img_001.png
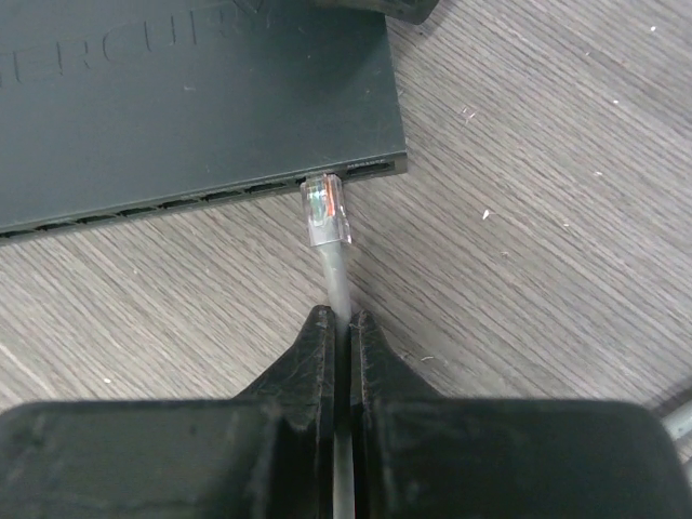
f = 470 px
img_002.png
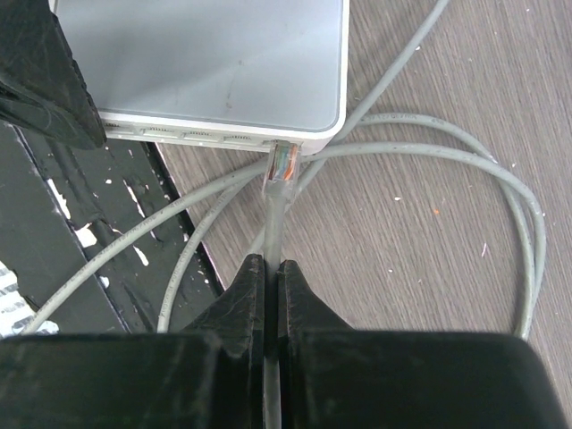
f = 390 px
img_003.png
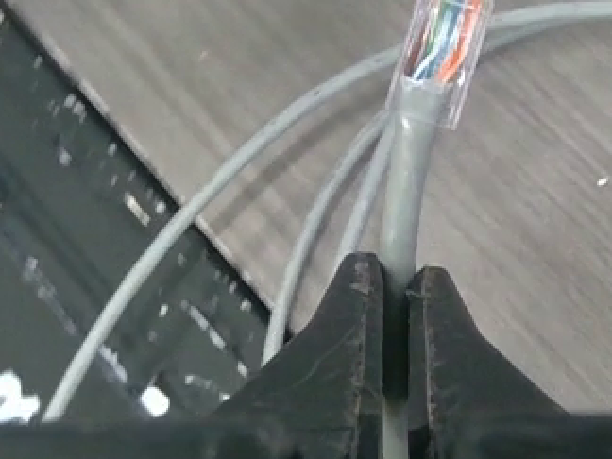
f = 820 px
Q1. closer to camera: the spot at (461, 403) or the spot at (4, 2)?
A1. The spot at (461, 403).

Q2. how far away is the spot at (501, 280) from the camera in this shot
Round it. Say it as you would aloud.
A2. Thirty-one centimetres.

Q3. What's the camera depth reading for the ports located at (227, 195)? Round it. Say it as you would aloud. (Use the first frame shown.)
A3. Fifteen centimetres.

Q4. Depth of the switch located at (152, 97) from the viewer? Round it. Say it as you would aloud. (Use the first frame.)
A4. Fourteen centimetres.

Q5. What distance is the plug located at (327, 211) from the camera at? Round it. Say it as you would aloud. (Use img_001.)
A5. Fourteen centimetres.

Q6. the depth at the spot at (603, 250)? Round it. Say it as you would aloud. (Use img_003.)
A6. Thirty centimetres.

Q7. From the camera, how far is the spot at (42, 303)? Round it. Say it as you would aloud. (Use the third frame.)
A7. Thirty-five centimetres.

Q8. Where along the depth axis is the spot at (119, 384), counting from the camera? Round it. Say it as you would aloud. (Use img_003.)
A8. Thirty-five centimetres.

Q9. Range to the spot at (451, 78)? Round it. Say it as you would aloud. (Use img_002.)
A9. Twenty-five centimetres.

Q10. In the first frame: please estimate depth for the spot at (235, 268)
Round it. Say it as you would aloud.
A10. Sixteen centimetres.

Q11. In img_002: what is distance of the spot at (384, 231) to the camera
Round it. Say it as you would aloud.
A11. Twenty-six centimetres.

